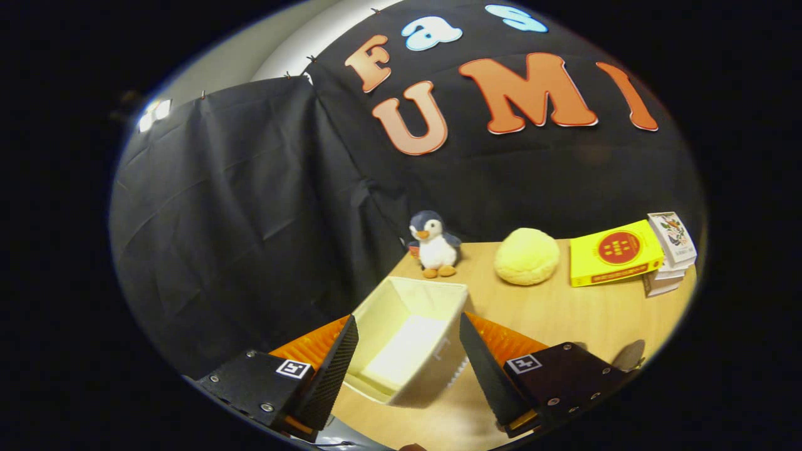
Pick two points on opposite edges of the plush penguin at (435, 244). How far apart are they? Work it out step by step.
Physical span ≈ 16.6 cm
Opposite edges: (409, 242), (460, 246)
Apparent span = sqrt((460 - 409)^2 + (246 - 242)^2) = 51 px
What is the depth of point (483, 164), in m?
0.625
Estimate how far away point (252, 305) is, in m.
0.636
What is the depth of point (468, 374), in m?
0.297
